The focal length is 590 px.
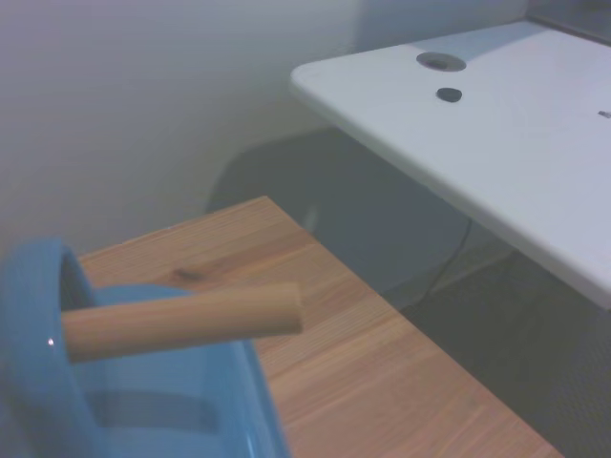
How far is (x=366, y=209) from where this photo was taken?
119.1 centimetres

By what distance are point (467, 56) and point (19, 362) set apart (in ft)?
2.73

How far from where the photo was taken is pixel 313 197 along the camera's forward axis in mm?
1062

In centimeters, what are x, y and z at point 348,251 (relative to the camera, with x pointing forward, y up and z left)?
(124.1, -4.1, -9.5)

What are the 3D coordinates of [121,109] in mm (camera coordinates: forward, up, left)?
(723, 151, 223)

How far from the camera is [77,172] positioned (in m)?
0.73

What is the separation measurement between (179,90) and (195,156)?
108 mm

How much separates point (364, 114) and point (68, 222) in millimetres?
408

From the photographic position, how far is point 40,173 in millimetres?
705

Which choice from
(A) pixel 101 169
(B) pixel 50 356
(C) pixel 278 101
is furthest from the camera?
(C) pixel 278 101

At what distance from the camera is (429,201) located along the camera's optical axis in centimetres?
133.4

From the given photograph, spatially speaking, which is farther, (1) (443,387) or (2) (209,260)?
(2) (209,260)

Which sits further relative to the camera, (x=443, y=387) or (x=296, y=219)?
(x=296, y=219)

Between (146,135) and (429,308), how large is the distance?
1035 millimetres

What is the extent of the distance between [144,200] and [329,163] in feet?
1.15

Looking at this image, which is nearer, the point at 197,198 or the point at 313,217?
the point at 197,198

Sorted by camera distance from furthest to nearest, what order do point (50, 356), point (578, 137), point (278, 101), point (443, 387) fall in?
point (278, 101), point (578, 137), point (443, 387), point (50, 356)

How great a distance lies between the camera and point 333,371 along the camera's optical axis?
15.08 inches

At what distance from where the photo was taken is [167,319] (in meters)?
0.10

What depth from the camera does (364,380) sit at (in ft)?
1.25

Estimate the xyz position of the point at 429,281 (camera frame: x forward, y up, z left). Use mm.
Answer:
(1569, -131, -334)

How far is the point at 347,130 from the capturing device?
0.65 m

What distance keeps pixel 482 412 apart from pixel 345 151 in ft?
2.37
